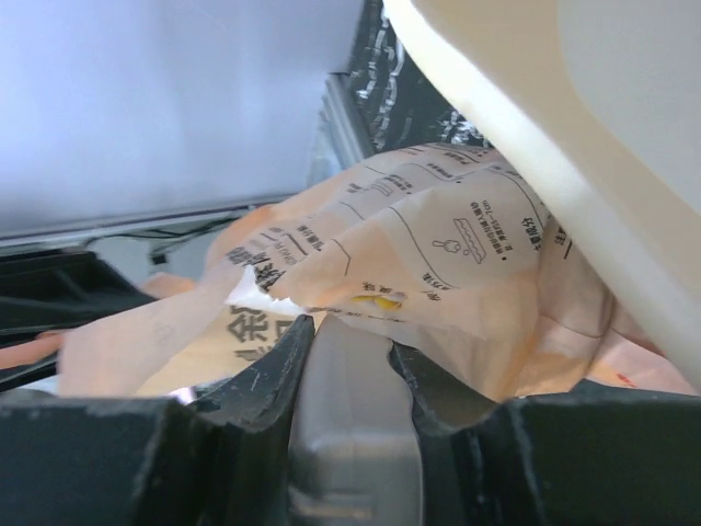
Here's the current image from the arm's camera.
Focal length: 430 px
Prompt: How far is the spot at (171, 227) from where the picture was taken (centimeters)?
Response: Estimated at 78.5 centimeters.

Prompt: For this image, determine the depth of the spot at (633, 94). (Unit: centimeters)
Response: That's 14.4 centimeters.

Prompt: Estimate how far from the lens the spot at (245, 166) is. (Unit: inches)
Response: 29.1 inches from the camera.

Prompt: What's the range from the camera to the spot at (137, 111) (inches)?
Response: Estimated at 22.6 inches.

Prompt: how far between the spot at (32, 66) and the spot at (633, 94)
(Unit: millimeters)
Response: Somewhere around 597 millimeters.

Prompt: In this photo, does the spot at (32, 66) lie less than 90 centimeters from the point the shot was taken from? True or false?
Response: true

